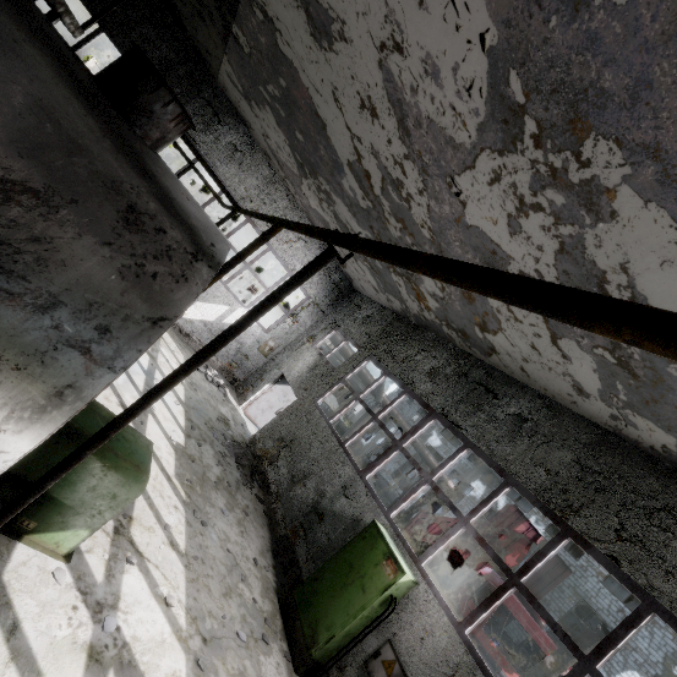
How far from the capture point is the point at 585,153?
3.78m

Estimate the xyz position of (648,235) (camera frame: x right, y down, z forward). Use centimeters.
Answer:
(302, -99, 377)

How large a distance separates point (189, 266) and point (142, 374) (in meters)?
7.90

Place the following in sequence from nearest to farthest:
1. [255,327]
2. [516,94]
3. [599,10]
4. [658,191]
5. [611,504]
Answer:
[599,10] < [658,191] < [516,94] < [611,504] < [255,327]

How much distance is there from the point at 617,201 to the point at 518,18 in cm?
188

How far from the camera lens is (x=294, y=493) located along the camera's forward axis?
10.3 metres

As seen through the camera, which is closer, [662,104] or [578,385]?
[662,104]

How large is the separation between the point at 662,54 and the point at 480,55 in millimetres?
1768

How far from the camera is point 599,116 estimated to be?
3.44 m

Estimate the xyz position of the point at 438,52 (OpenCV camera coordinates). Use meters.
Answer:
(1.13, -3.20, 4.50)

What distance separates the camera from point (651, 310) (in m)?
1.12

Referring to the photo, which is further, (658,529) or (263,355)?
(263,355)

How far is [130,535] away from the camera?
5.58 metres

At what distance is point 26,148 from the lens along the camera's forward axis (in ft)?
8.20

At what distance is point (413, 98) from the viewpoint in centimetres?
542

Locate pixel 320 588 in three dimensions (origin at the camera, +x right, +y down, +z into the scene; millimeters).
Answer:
(-348, 4789, 7313)

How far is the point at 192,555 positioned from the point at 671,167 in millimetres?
7875

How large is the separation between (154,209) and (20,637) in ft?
13.1

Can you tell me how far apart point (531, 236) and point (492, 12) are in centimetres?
254

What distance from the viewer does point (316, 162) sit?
10.5 meters

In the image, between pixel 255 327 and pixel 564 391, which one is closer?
pixel 564 391

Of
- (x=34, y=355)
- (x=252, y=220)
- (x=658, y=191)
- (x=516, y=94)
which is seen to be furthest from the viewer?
(x=252, y=220)

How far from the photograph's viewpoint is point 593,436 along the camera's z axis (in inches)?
276
